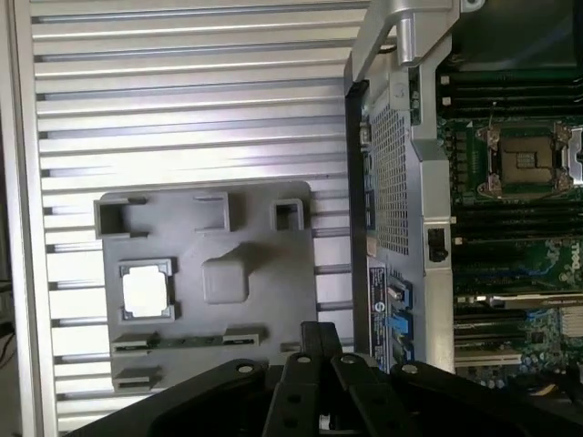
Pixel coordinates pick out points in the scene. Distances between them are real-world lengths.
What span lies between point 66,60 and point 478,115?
427 mm

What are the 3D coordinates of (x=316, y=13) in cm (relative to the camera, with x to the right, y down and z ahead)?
(2.7, -22.1, 37.5)

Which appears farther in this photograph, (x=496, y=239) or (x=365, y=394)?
(x=496, y=239)

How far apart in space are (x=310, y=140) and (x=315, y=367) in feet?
0.976

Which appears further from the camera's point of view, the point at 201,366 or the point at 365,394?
the point at 201,366

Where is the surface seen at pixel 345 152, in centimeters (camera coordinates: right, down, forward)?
(5.7, -7.3, 37.3)

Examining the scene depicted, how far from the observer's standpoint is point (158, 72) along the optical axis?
36.9cm

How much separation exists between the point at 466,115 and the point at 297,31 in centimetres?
19.4

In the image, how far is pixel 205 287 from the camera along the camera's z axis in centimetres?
22.9

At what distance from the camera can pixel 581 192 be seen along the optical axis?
364 mm

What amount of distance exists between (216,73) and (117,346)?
29.0 cm

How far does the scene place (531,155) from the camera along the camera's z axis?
1.175 ft

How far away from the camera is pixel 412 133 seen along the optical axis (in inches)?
8.70

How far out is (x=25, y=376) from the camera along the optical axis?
36.9 cm

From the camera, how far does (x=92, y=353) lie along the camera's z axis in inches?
14.65

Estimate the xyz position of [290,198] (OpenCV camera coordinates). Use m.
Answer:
(-0.001, -0.024, 0.368)

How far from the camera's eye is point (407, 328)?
233 millimetres

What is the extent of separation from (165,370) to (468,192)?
1.178ft

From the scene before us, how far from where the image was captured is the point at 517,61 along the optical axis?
1.139 ft

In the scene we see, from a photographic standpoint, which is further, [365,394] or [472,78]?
[472,78]

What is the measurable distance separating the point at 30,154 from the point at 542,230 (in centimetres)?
53.0
